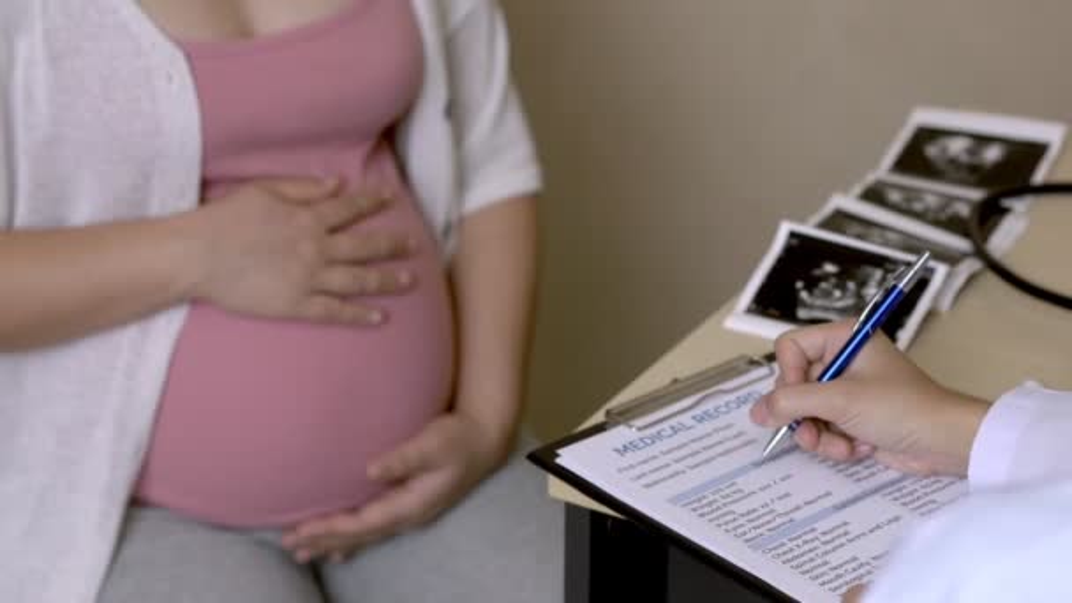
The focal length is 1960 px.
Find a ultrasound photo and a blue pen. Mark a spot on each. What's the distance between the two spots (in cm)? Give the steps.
Ultrasound photo: at (827, 284), depth ≈ 116.0 cm
Blue pen: at (863, 332), depth ≈ 99.0 cm
Offset across the image ≈ 2.7 cm
Depth offset = 116.0 - 99.0 = 17.0 cm
Distance = √(offset across the image² + depth offset²) = √(2.7² + 17.0²) = 17.2 cm
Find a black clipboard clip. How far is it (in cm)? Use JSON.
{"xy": [686, 390], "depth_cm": 104.3}
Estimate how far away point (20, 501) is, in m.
1.116
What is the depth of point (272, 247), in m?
1.154
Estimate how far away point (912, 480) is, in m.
0.976
